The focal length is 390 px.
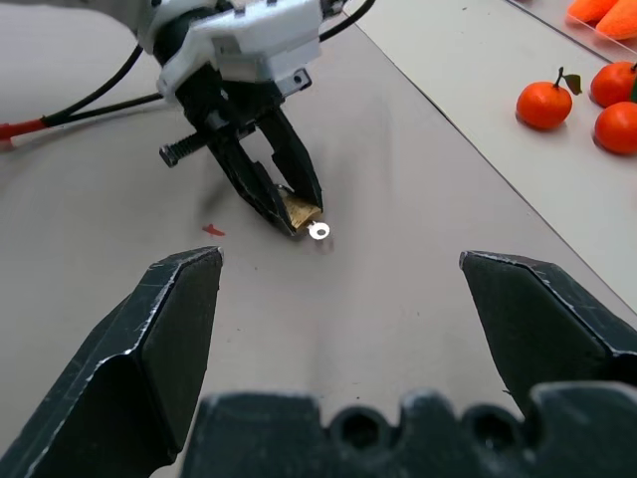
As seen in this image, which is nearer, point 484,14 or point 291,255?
point 291,255

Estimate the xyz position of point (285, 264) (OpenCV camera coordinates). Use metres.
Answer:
(-0.019, 0.016, 0.237)

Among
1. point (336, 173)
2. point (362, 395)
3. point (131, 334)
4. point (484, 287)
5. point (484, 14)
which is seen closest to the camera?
point (131, 334)

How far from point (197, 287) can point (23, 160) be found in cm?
27.6

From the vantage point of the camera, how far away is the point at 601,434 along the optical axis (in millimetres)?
50

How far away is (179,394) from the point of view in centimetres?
7.0

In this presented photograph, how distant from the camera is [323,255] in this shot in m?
0.24

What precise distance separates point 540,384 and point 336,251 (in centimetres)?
17.5

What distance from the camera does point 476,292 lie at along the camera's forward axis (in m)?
0.10

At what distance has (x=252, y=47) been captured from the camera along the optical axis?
0.551 feet

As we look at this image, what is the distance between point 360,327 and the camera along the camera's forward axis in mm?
215

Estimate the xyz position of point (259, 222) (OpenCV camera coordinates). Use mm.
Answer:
(-37, -10, 255)

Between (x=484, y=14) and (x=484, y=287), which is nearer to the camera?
(x=484, y=287)

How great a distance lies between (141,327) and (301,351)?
15.3cm

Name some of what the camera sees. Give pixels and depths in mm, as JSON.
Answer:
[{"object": "padlock", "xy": [299, 208], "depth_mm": 248}, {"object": "key", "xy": [319, 230], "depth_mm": 250}]

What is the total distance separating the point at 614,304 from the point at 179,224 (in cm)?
27.0

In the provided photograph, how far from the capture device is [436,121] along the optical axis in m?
0.33

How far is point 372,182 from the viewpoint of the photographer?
0.910 feet
